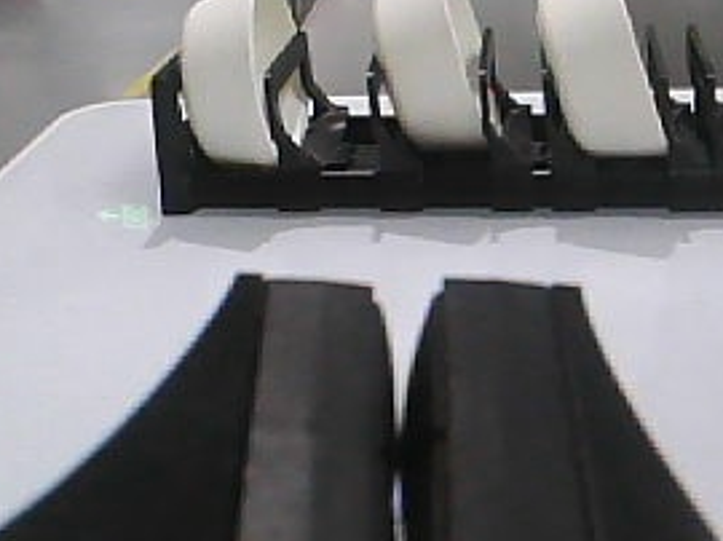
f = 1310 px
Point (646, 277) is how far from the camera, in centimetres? 63.8 centimetres.
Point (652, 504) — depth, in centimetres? 9.5 centimetres.
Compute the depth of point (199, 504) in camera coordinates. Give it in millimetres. 93 millimetres.
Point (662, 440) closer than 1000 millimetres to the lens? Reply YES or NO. YES.
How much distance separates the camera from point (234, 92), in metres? 0.709 metres.
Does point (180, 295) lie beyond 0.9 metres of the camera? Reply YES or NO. NO.
